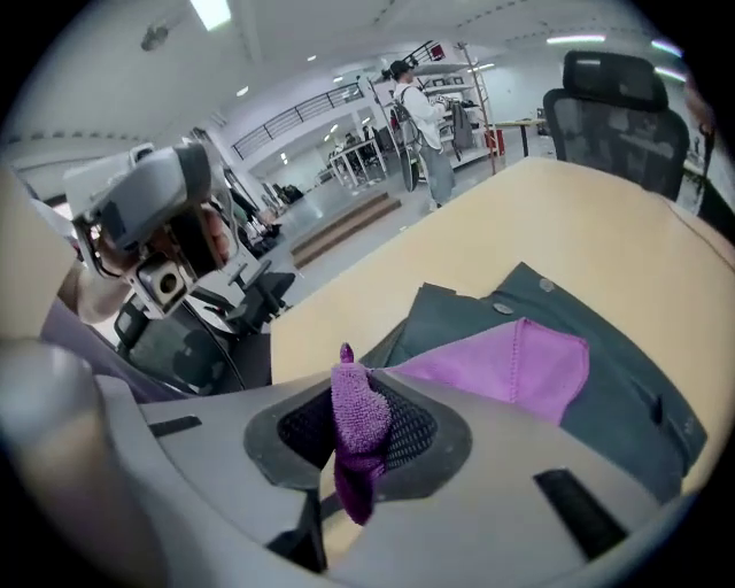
shallower of pixel (287, 265) and pixel (462, 238):
pixel (462, 238)
pixel (354, 273) depth value:
1.1ft
pixel (238, 203) range from camera:
8.5ft
lens-to-pixel (339, 241) distance:
7.6ft
viewer distance to pixel (349, 218):
8.3ft
direct distance pixel (465, 177)–pixel (349, 218):
6.3ft
